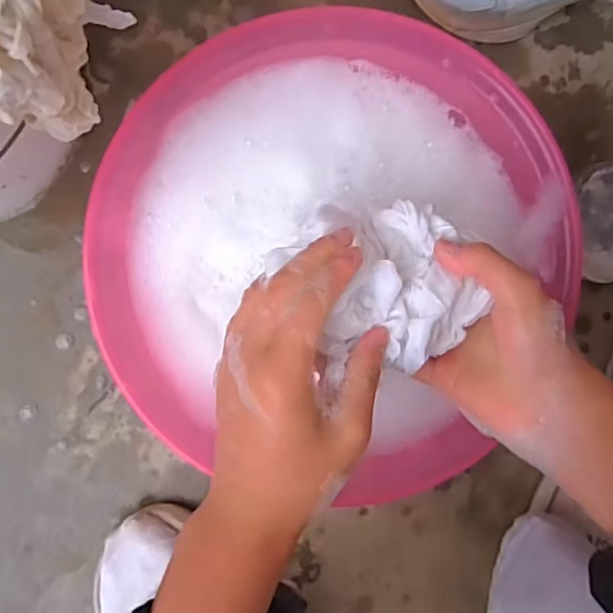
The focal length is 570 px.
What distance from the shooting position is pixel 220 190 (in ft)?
1.381

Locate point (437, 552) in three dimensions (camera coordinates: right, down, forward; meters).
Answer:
(0.123, 0.223, 0.554)

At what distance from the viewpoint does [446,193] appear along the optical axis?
17.30 inches

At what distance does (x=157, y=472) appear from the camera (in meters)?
0.534

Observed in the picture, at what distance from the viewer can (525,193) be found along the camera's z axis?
1.403ft

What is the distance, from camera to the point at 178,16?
48.8cm

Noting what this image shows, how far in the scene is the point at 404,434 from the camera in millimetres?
447

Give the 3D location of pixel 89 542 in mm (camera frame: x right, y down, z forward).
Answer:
(-186, 200, 540)

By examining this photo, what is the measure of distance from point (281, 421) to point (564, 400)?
0.510 ft

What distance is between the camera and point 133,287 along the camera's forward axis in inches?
16.00

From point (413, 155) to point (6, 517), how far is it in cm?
45.7

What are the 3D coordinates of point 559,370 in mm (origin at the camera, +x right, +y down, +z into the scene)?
(140, 34, 314)

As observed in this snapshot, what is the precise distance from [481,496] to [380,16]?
0.428 m

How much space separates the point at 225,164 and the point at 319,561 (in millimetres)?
363

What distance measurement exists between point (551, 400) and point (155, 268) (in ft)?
0.893

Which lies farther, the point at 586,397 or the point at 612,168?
the point at 612,168

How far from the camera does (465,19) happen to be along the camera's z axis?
47.9 cm

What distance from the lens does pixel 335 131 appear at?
1.404ft

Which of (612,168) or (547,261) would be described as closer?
(547,261)

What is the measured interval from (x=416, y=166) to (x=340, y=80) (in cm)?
8.9

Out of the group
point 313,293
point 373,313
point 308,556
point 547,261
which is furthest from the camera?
point 308,556

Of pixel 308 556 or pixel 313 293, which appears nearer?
pixel 313 293

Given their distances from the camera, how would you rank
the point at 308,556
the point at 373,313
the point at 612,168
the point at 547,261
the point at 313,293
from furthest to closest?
the point at 308,556
the point at 612,168
the point at 547,261
the point at 373,313
the point at 313,293
